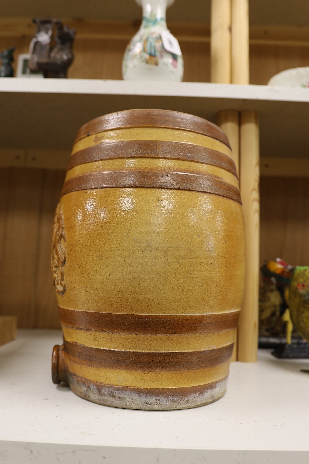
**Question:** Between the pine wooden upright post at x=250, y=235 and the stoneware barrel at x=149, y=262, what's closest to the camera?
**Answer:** The stoneware barrel

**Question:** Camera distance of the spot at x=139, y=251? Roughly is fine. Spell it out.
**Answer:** Five hundred sixty-one millimetres

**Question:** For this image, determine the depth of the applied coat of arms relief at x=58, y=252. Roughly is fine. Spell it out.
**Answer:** Six hundred twenty millimetres

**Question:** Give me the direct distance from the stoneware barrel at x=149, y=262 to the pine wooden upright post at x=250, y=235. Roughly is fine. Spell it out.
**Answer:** Two hundred fifty-eight millimetres

